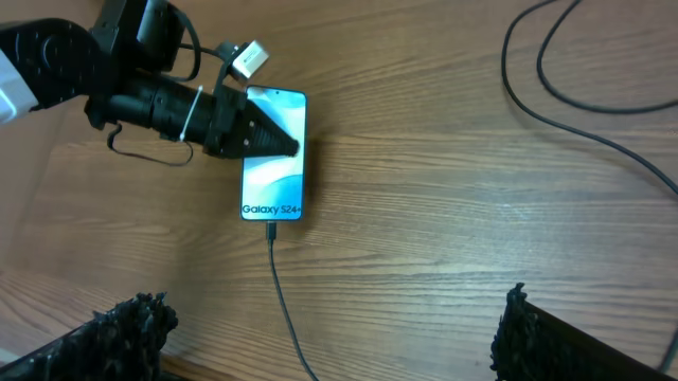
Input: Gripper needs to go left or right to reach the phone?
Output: left
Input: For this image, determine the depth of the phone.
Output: 0.415 metres
